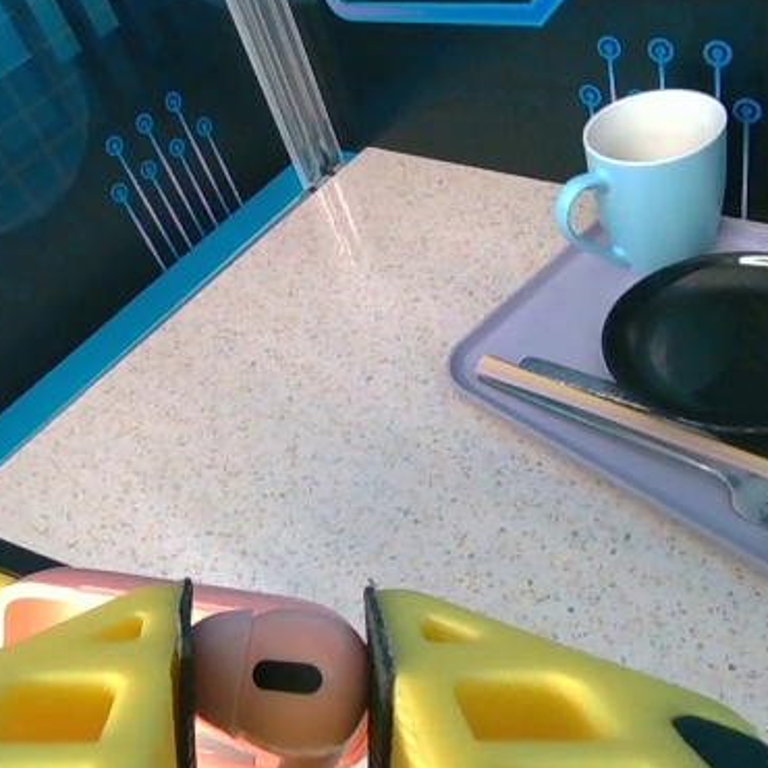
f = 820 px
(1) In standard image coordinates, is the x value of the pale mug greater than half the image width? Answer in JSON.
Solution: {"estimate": "yes"}
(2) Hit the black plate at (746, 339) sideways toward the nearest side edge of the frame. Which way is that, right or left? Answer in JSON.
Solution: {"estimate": "right"}
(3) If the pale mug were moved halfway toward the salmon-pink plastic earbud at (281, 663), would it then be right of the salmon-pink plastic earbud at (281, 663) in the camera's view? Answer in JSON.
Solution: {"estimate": "yes"}
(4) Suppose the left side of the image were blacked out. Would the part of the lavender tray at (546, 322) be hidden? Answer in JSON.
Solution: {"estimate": "no"}
